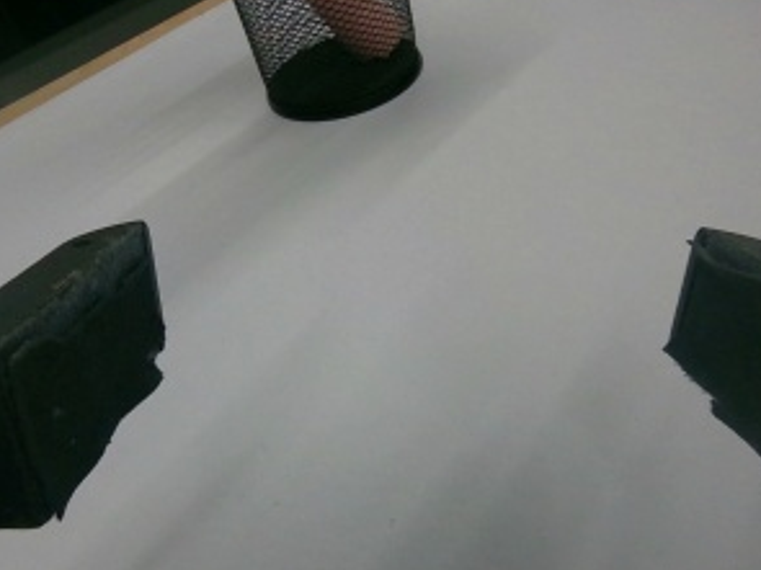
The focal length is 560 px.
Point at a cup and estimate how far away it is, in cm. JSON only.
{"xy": [328, 32], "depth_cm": 25.8}
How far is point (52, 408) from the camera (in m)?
0.067
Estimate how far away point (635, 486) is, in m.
0.124
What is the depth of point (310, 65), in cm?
26.6
